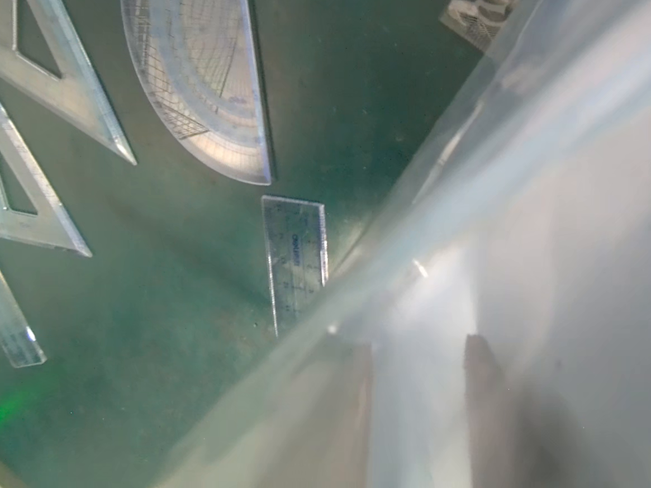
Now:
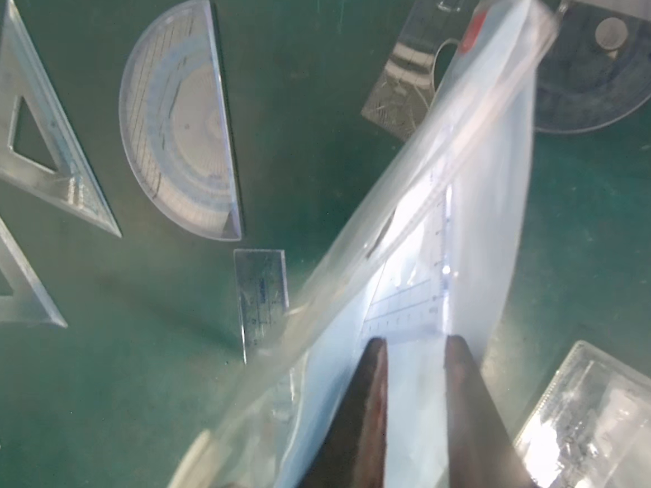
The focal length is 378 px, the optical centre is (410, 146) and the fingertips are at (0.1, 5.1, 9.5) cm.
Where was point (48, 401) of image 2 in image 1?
[81, 326]
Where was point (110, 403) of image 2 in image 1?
[139, 341]
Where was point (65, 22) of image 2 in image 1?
out of view
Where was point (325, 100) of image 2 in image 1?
out of view
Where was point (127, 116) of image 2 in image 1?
[130, 11]
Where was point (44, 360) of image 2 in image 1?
[74, 287]
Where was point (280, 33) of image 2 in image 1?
out of view
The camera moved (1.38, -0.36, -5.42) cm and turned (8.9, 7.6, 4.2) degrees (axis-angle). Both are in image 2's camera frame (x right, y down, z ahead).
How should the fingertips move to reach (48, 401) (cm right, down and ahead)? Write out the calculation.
Same point in image 1: (81, 326)
Lens distortion: small
With the camera's turn undone = (81, 326) rotated by (-8.9, -7.6, -4.2) degrees = (-44, 473)
Shift in x = -44 − 48 = -92 px
Pixels from centre = -44 − 410 = -454 px
Depth = (focal length × move right − pixels from centre × move ahead) ÷ shift = (378 × 1.38 − (-454) × (-5.42)) ÷ (-92) = (521.64 − 2460.68) ÷ (-92) = -1939.04 ÷ (-92) = 21.1 cm
Right of the camera ≈ -20.4 cm
Down from the camera ≈ 13.3 cm
From the fingertips = (right, down, depth) − fingertips = (-20.4, 13.3, 21.1) − (0.1, 5.1, 9.5) = (-20.5, 8.2, 11.6) cm
Is that point where the fingertips would close? no
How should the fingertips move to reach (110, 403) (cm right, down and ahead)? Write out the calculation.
Same point in image 1: (139, 341)
Lens distortion: small
With the camera's turn undone = (139, 341) rotated by (-8.9, -7.6, -4.2) degrees = (38, 481)
Shift in y = 481 − 403 = 78 px
Pixels from centre = 481 − 146 = 335 px
Depth = (focal length × move down − pixels from centre × move ahead) ÷ shift = (378 × (-0.36) − 335 × (-5.42)) ÷ 78 = (-136.08 − (-1815.7)) ÷ 78 = 1679.62 ÷ 78 = 21.5 cm
Right of the camera ≈ -17.2 cm
Down from the camera ≈ 13.7 cm
From the fingertips = (right, down, depth) − fingertips = (-17.2, 13.7, 21.5) − (0.1, 5.1, 9.5) = (-17.3, 8.6, 12.0) cm
Is that point where the fingertips would close? no
